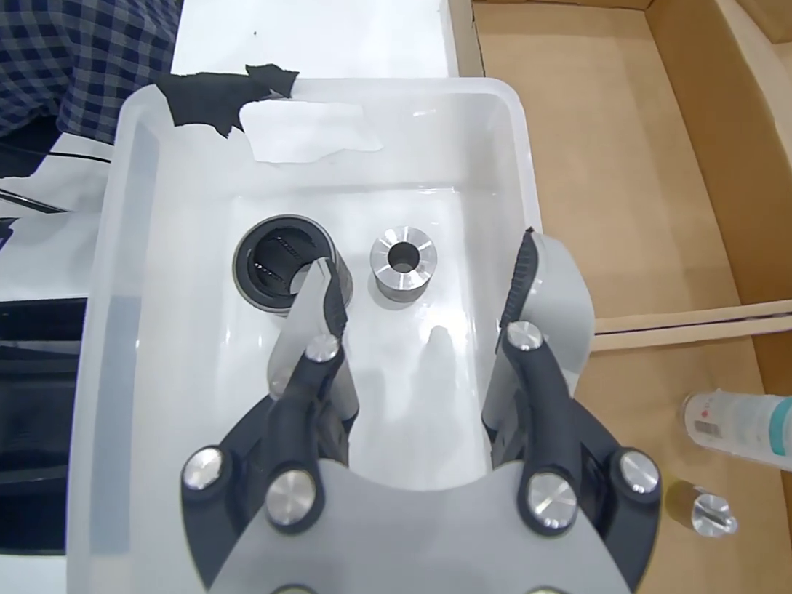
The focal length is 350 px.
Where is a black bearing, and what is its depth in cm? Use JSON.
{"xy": [281, 260], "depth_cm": 20.3}
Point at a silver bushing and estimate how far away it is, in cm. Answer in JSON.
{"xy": [403, 264], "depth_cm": 21.4}
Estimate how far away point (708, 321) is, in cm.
18.9
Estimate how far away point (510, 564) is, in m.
0.050
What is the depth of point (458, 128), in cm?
20.7
